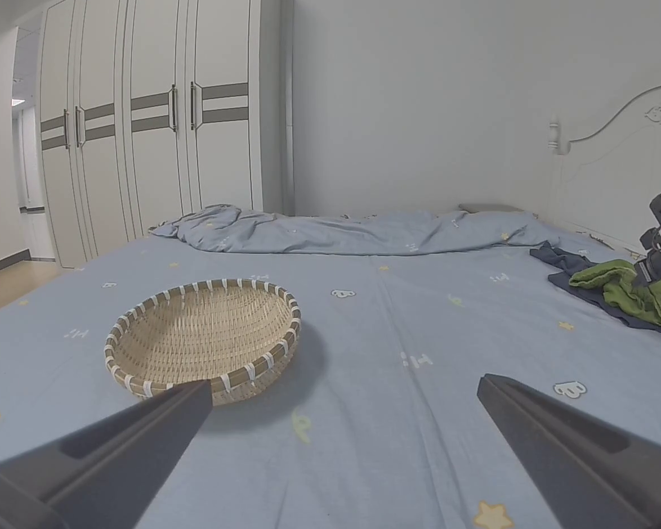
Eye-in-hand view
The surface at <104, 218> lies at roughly 57.5 in from the camera.
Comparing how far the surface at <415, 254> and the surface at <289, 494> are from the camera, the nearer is the surface at <289, 494>.
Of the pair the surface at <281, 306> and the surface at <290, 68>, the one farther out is the surface at <290, 68>.
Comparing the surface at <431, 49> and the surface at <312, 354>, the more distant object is the surface at <431, 49>.
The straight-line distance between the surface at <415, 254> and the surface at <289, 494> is 29.6 in.
